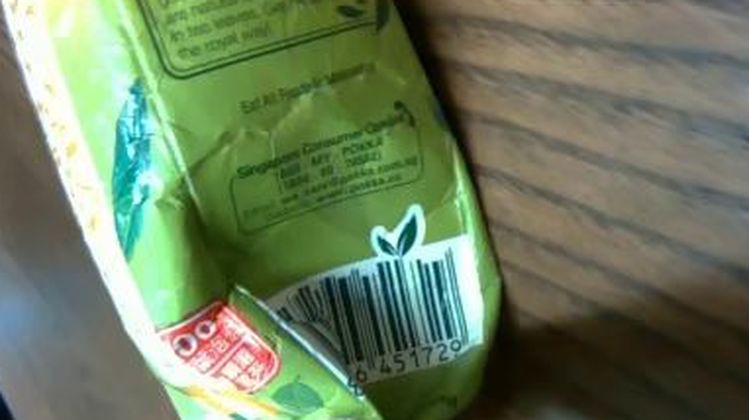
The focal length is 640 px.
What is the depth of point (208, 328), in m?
0.08
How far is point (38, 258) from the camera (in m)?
0.31
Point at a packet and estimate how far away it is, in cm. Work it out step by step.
Location: (257, 152)
Opposite edges: (96, 266), (442, 112)
Span in the image = √((442 - 96)² + (266 - 112)²) = 379 px
Actual span ≈ 5.1 cm
Depth = focal length × actual span / span in the image = 640 × 5.1 / 379 = 8.6 cm
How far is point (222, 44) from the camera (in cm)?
7.7
